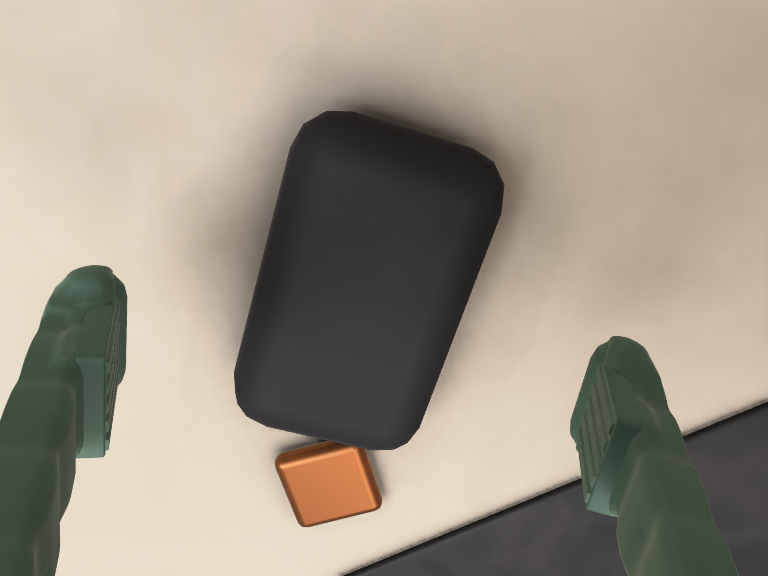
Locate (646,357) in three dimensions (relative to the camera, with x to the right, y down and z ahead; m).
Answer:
(0.067, 0.018, 0.166)

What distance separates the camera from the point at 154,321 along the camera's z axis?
0.22 m

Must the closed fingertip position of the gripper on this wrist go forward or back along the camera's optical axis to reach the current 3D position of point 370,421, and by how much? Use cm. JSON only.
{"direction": "forward", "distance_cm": 2.8}

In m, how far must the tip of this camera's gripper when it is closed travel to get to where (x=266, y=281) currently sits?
0.04

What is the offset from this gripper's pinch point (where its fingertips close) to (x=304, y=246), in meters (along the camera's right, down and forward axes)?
(-0.016, -0.030, 0.006)

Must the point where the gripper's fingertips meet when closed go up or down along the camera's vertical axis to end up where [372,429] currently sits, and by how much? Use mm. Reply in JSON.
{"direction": "down", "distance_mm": 26}

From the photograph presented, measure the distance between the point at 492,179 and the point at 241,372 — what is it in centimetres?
9.6

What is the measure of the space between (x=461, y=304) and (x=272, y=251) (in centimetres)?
5.8

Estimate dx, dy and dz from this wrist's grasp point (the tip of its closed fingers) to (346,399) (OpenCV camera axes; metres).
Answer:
(-0.005, 0.016, 0.024)

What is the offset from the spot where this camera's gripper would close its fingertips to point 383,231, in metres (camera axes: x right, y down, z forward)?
(0.006, -0.034, 0.004)

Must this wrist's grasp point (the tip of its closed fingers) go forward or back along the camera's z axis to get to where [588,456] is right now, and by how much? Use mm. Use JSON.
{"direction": "back", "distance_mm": 19}

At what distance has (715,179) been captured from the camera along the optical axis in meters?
0.21

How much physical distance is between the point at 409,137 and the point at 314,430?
9.5 centimetres

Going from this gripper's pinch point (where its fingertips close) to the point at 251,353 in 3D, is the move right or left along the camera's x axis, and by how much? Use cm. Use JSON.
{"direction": "left", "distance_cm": 3.4}

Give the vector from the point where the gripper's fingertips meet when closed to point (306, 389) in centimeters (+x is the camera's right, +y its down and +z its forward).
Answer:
(-1.7, 1.3, 2.2)

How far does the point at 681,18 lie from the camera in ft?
0.63

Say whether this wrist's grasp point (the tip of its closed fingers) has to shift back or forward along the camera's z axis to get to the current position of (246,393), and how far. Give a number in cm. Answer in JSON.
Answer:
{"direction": "forward", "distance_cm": 2.6}

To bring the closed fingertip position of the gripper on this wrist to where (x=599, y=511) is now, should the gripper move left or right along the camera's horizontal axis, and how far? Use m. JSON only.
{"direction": "right", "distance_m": 0.056}

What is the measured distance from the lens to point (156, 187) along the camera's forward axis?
0.665 ft

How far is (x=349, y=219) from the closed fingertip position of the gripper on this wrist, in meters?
0.04
